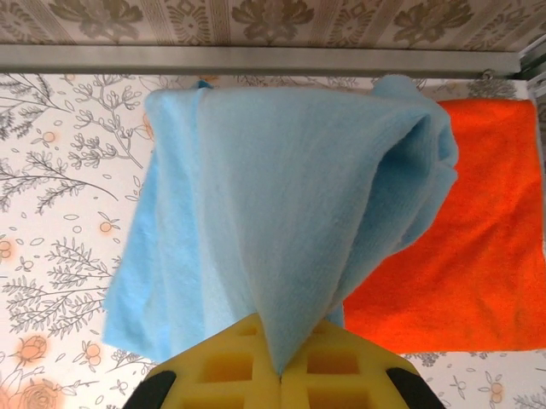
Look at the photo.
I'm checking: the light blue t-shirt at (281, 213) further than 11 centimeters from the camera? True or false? False.
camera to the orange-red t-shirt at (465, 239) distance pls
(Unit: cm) 27.2 centimeters.
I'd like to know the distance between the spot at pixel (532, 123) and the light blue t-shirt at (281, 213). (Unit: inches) 11.6 inches.
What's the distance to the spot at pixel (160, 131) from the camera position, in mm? 225 millimeters.
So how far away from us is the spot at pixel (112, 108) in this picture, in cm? 28.1 centimeters.
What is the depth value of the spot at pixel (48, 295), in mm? 261 millimeters.
